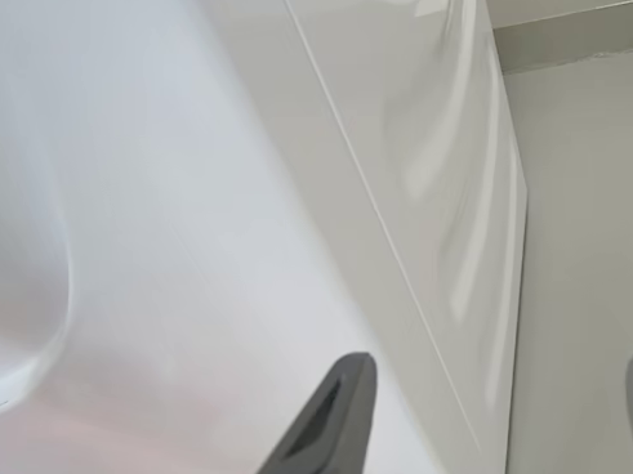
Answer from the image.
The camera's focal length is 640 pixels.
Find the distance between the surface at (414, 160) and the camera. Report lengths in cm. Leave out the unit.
33.6
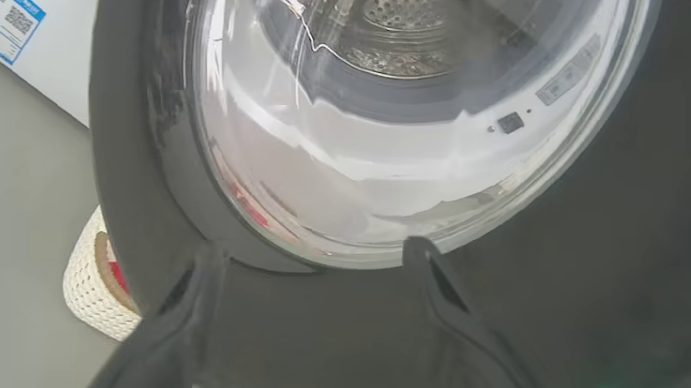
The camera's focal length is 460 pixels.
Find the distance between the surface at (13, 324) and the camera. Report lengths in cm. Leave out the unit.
46.6
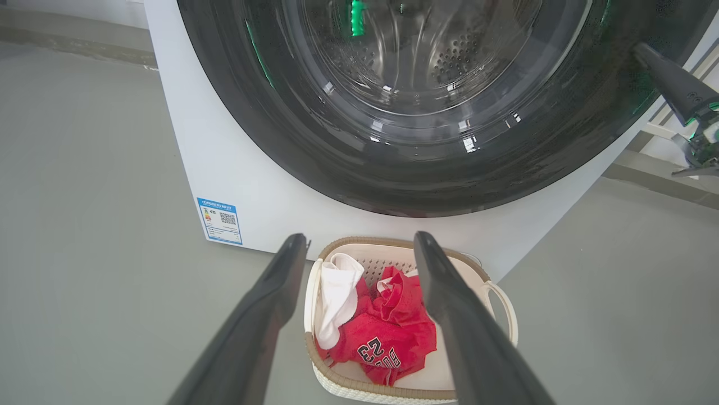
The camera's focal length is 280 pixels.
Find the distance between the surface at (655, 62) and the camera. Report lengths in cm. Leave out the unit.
23.4
